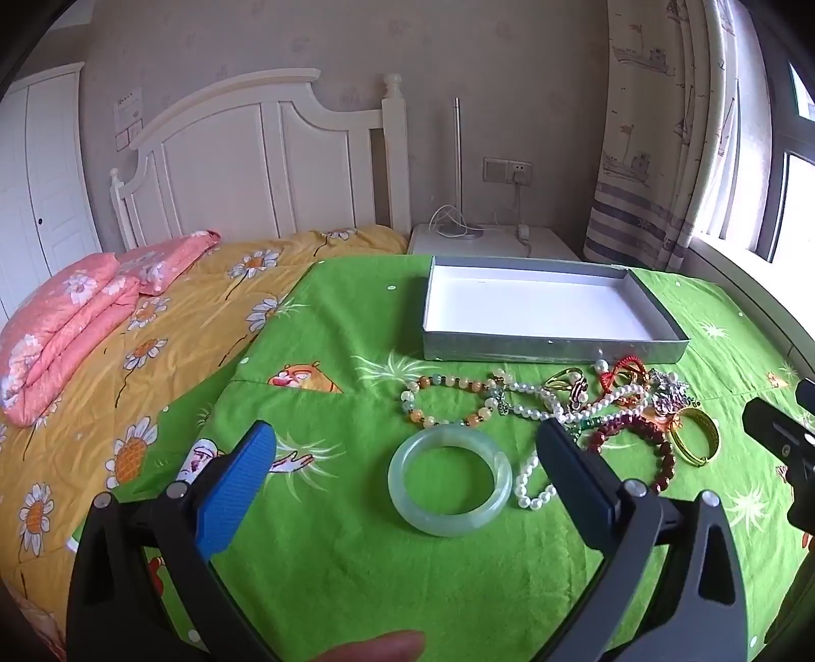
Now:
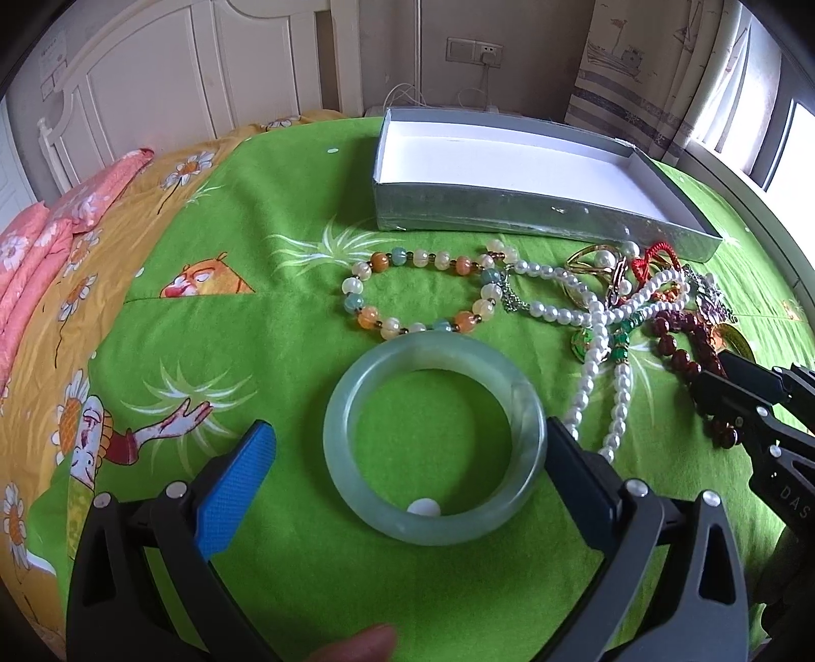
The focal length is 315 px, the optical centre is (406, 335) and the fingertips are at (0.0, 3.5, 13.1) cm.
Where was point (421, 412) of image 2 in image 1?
[443, 470]
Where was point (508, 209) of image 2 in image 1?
[512, 347]
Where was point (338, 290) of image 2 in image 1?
[398, 398]
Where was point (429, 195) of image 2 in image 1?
[459, 340]
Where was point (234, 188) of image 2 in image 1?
[319, 310]
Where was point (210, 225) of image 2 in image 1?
[303, 339]
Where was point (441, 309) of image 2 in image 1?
[460, 412]
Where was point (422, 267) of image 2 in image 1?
[450, 386]
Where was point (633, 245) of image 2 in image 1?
[603, 362]
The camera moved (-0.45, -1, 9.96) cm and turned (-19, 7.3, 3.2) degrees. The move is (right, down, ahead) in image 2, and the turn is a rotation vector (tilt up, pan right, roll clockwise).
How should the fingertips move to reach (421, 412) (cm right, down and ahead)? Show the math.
In image 1: (443, 470)
Lens distortion: too large to triangulate
Depth ~ 12.0 cm
Right of the camera = (x - centre x) * depth / focal length = (421 - 406) * 12.0 / 315 = 0.6 cm
Down from the camera = (y - centre y) * depth / focal length = (412 - 335) * 12.0 / 315 = 2.9 cm
From the fingertips = (right, down, depth) - fingertips = (0.6, 2.9, 12.0) - (0.0, 3.5, 13.1) = (0.6, -0.6, -1.1) cm
Would the fingertips close on that exact spot? yes
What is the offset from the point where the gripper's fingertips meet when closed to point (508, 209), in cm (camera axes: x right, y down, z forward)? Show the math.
In image 1: (512, 347)
Lens distortion: too large to triangulate
Depth ~ 16.6 cm
Right of the camera ~ 5.9 cm
Down from the camera ~ -7.3 cm
From the fingertips = (right, down, depth) - fingertips = (5.9, -7.3, 16.6) - (0.0, 3.5, 13.1) = (5.9, -10.8, 3.5) cm
Would the fingertips close on that exact spot? no
